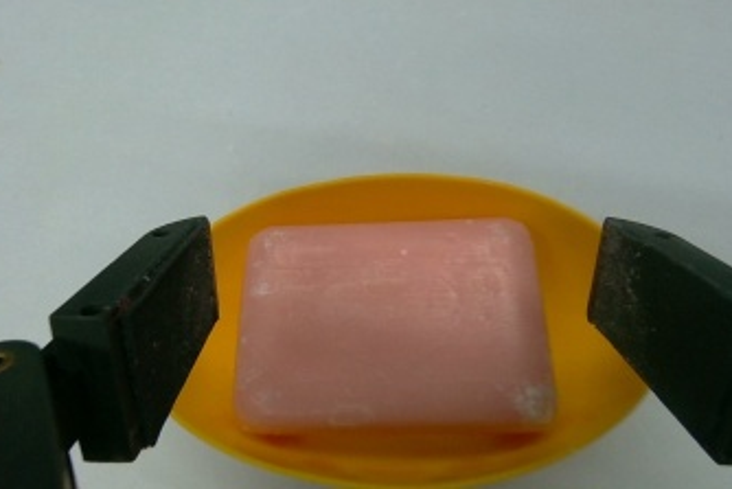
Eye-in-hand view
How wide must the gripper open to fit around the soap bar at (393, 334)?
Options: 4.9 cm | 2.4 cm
4.9 cm
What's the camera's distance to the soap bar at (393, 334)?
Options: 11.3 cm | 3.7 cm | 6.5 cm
11.3 cm
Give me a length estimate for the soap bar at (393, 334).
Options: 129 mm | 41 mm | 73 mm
73 mm
